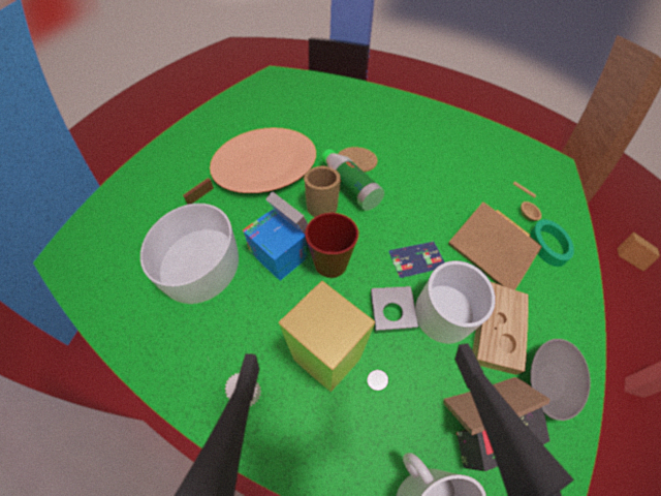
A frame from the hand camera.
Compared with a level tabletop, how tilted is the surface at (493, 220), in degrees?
11
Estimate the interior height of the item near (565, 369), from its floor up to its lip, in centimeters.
2.8
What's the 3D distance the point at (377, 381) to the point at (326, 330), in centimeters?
15.3
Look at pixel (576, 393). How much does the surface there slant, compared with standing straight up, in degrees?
50
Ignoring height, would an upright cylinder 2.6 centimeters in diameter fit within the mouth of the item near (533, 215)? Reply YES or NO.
YES.
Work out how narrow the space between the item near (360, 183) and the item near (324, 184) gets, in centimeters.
2.2
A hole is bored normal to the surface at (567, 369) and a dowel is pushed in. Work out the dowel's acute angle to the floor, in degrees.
56
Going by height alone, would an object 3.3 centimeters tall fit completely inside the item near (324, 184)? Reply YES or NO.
YES.
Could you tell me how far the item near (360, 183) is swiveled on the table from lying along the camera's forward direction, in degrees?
34
